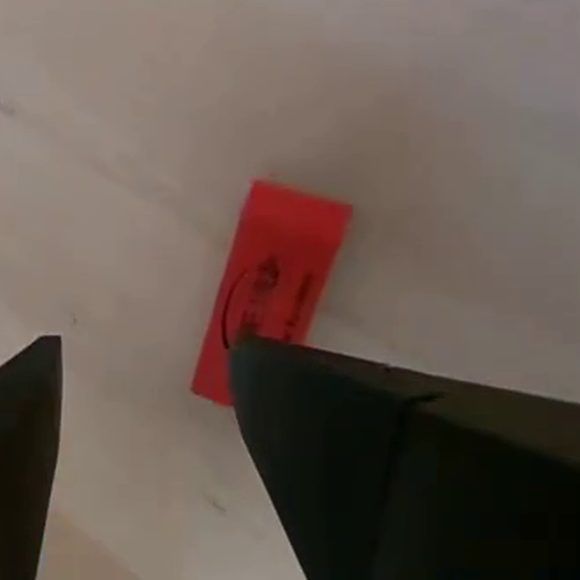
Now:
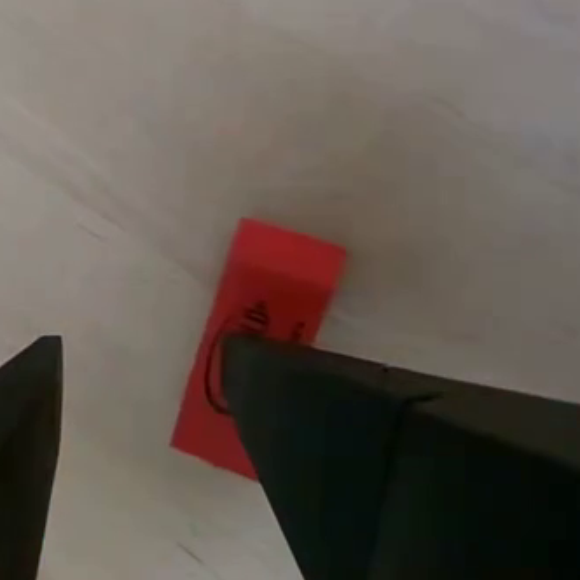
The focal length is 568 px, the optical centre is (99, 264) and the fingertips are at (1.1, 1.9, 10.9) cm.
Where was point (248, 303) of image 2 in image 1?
[261, 257]
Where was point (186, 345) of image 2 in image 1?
[200, 300]
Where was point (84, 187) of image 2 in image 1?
[109, 163]
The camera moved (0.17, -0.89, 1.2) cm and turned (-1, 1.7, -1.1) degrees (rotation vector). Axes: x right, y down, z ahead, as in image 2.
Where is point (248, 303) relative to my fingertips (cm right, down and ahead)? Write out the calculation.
Same point in image 1: (261, 257)
Lens distortion: small
Without the rotation = (261, 257) rotated by (1, -1.7, 1.1) degrees = (243, 250)
Parallax in y = 250 − 303 = -53 px
Pixels from centre = 250 − 264 = -14 px
Depth = (focal length × move down − pixels from centre × move ahead) / parallax = (568 × (-0.89) − (-14) × 1.2) / (-53) = (-505.52 − (-16.8)) / (-53) = -488.72 / (-53) = 9.2 cm
Right of the camera = (x − centre x) × depth / focal length = (248 − 99) × 9.2 / 568 = 2.4 cm
Down from the camera = (y − centre y) × depth / focal length = (303 − 264) × 9.2 / 568 = 0.6 cm
Offset = (right, down, depth) − fingertips = (2.4, 0.6, 9.2) − (1.1, 1.9, 10.9) = (1.3, -1.3, -1.7) cm
Would the fingertips close on that exact spot? maybe
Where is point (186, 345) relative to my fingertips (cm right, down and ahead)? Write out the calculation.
Same point in image 1: (200, 300)
Lens distortion: small
Without the rotation = (200, 300) rotated by (1, -1.7, 1.1) degrees = (182, 292)
Parallax in y = 292 − 345 = -53 px
Pixels from centre = 292 − 264 = 28 px
Depth = (focal length × move down − pixels from centre × move ahead) / parallax = (568 × (-0.89) − 28 × 1.2) / (-53) = (-505.52 − 33.6) / (-53) = -539.12 / (-53) = 10.2 cm
Right of the camera = (x − centre x) × depth / focal length = (186 − 99) × 10.2 / 568 = 1.6 cm
Down from the camera = (y − centre y) × depth / focal length = (345 − 264) × 10.2 / 568 = 1.5 cm
Offset = (right, down, depth) − fingertips = (1.6, 1.5, 10.2) − (1.1, 1.9, 10.9) = (0.5, -0.4, -0.7) cm
Would the fingertips close on that exact spot? yes
